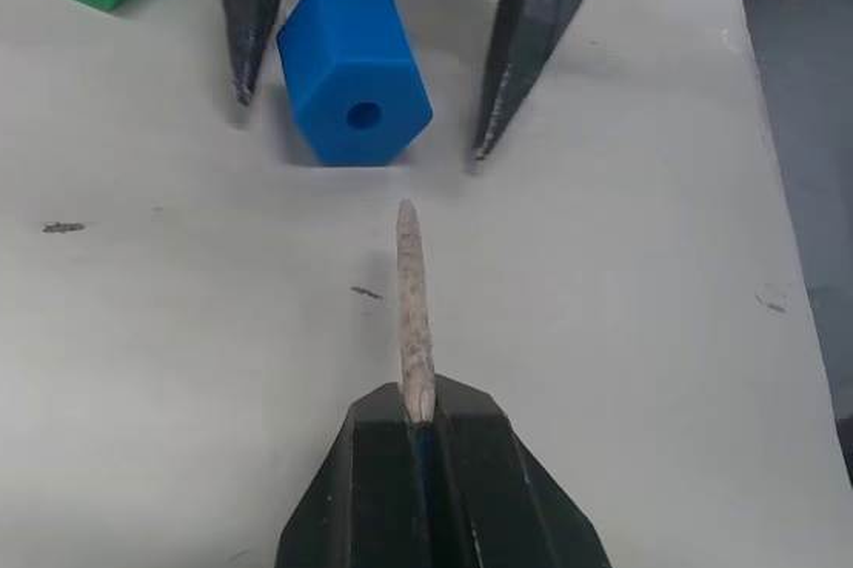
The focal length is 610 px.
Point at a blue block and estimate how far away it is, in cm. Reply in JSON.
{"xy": [357, 97], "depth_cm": 12.5}
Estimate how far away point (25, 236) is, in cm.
12.6
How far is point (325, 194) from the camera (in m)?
0.143
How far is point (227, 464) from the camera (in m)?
0.105
